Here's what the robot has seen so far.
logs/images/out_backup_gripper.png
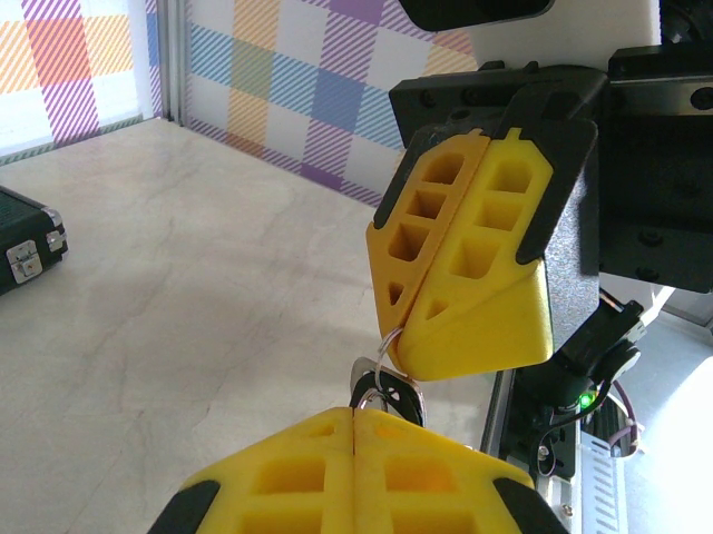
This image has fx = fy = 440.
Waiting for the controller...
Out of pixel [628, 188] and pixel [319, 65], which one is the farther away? pixel [319, 65]
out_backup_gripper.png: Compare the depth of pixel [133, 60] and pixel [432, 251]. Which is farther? pixel [133, 60]
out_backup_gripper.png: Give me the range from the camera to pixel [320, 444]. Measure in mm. 75 millimetres
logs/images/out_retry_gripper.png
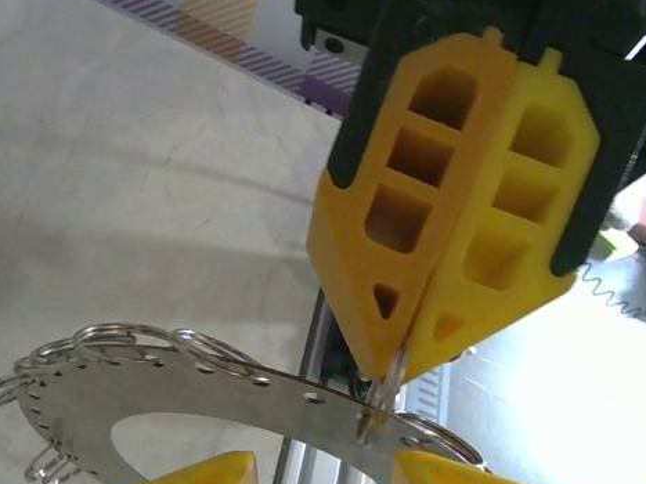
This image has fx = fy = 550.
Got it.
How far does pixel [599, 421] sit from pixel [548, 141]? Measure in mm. 537 millimetres
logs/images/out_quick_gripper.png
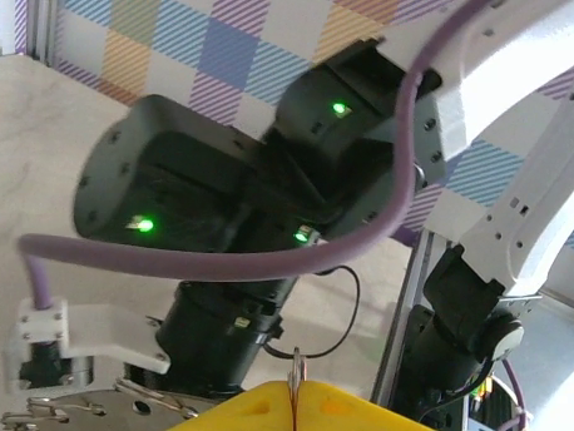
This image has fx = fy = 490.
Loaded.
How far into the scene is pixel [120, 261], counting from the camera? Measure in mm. 146 millimetres
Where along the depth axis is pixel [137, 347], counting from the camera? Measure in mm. 244 millimetres
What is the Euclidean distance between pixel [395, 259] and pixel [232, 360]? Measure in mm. 462 millimetres
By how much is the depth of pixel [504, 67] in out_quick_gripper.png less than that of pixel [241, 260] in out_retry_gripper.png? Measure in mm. 242 millimetres
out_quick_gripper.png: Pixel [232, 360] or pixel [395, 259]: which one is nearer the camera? pixel [232, 360]
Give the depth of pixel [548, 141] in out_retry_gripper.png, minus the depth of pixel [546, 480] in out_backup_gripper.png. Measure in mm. -303 millimetres
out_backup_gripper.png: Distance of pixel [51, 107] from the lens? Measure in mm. 665 millimetres
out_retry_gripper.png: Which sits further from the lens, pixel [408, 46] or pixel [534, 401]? pixel [534, 401]
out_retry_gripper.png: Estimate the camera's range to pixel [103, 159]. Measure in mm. 485 millimetres
